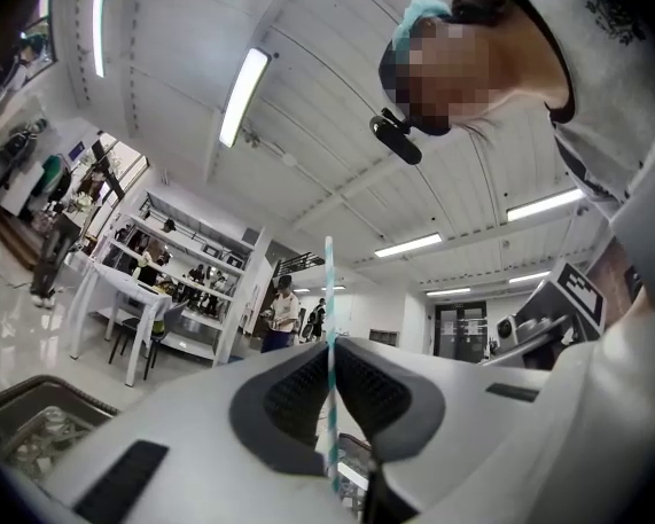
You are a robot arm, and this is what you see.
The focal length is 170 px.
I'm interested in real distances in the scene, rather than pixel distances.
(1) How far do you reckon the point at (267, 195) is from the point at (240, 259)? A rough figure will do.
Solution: 1.1 m
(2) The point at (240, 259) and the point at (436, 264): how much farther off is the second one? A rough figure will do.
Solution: 1.1 m
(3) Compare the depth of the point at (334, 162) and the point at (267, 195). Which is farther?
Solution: The point at (267, 195)
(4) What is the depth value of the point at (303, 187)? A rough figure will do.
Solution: 2.3 m
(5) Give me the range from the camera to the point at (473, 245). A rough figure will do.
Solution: 2.3 m
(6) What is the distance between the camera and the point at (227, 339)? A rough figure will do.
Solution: 2.0 m
